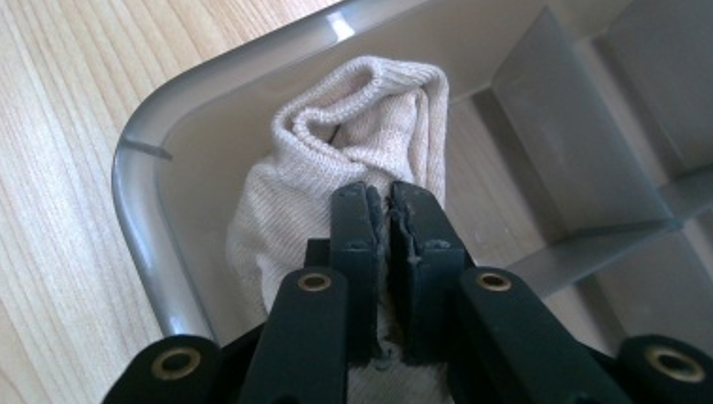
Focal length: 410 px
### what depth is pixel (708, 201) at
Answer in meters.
0.121 meters

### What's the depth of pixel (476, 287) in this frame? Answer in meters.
0.070 meters

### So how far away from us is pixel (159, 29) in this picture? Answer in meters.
0.168 meters

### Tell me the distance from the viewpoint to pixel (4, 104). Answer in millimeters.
160 millimeters

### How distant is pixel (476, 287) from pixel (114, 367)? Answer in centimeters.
14.3 centimeters

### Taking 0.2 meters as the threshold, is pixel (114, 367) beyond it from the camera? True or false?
false

